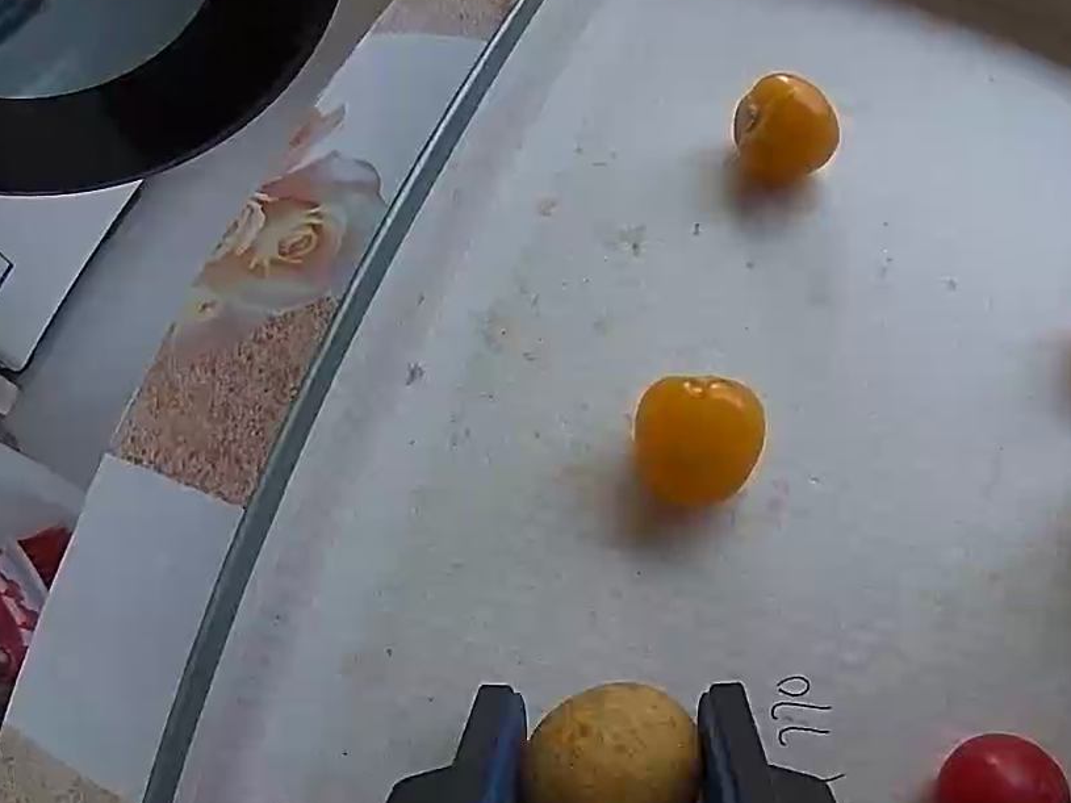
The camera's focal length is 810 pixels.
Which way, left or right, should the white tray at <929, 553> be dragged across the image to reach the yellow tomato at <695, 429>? left
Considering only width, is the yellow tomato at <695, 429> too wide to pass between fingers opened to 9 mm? yes
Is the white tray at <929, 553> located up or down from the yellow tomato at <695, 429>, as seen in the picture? down
